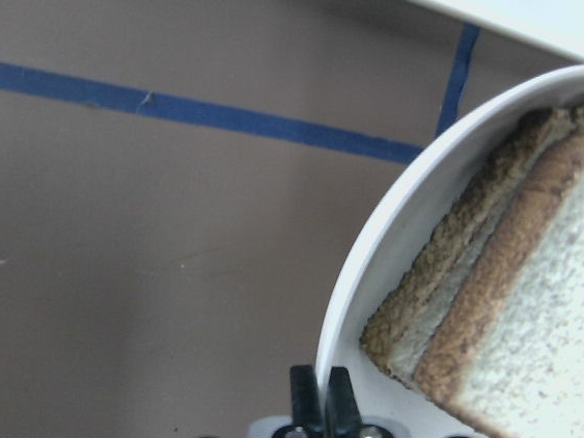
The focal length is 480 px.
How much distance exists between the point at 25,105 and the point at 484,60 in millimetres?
208

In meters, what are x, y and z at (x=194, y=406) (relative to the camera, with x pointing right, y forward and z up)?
(-0.048, 0.236, -0.093)

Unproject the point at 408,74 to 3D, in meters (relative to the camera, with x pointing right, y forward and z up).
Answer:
(0.054, 0.228, 0.068)

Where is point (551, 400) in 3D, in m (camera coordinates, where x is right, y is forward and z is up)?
(0.090, 0.169, -0.063)

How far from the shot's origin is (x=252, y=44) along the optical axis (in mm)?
205

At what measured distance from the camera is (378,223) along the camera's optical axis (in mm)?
175

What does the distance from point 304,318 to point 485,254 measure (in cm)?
9.7

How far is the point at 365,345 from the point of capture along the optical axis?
18.9 centimetres

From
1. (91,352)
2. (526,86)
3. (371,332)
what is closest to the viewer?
(526,86)

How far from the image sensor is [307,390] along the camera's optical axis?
139mm

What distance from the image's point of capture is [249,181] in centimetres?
21.8

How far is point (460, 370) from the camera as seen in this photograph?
17.0 cm

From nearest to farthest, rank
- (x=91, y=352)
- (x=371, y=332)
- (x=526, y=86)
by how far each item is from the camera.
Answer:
1. (x=526, y=86)
2. (x=371, y=332)
3. (x=91, y=352)

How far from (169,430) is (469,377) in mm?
148

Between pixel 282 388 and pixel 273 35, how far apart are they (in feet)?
0.559

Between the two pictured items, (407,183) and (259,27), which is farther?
(259,27)

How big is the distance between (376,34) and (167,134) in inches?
4.08

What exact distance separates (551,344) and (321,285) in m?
0.104

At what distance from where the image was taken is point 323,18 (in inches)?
8.32

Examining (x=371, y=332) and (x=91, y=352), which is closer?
(x=371, y=332)

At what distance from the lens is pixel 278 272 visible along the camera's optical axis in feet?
0.758

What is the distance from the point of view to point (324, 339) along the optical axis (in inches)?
6.74

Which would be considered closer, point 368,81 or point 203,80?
point 203,80
